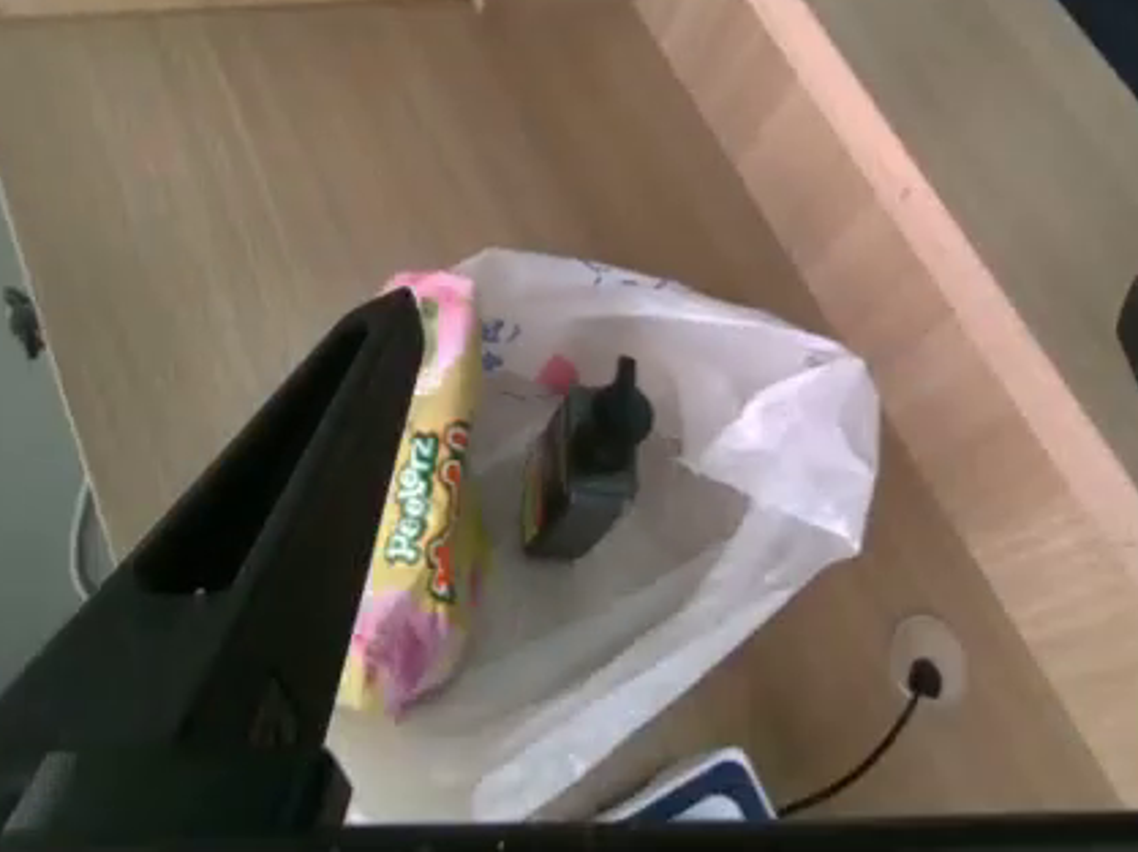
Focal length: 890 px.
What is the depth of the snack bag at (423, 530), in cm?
39.0
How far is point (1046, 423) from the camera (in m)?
0.332
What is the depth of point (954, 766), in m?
0.475
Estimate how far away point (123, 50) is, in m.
0.521
